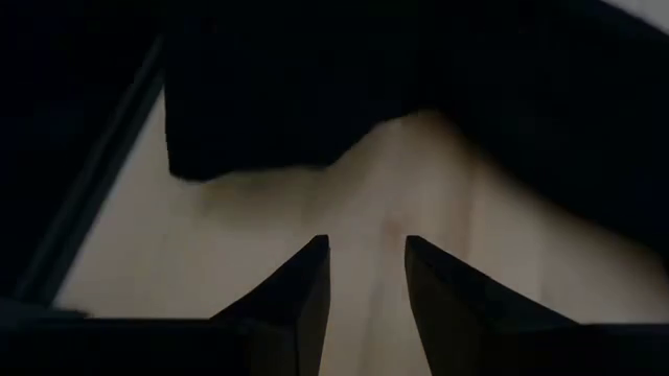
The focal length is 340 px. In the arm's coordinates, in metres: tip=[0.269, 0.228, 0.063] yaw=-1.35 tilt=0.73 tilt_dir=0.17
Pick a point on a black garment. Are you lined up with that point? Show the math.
Black garment: at (479, 68)
Going straight down, the gripper lands at: (350, 275)
Offset right in the image ≈ 0.072 m
Offset up in the image ≈ 0.112 m
Image right, in the arm's axes = (cos(yaw), sin(yaw)) = (cos(-1.35), sin(-1.35)) = (0.219, -0.976)
Image up, in the arm's axes = (-sin(yaw), cos(yaw)) = (0.976, 0.219)
Move = offset right × image right + offset up × image up = 0.072 × (0.219, -0.976) + 0.112 × (0.976, 0.219) = (0.125, -0.046) m
New position = tip + move = (0.269, 0.228) + (0.125, -0.046) = (0.394, 0.182) m
Length of the move = √(0.125² + (-0.046)²) = 0.133 m
Lined up (within 0.02 m)? 0.133 ≥ 0.02, so no
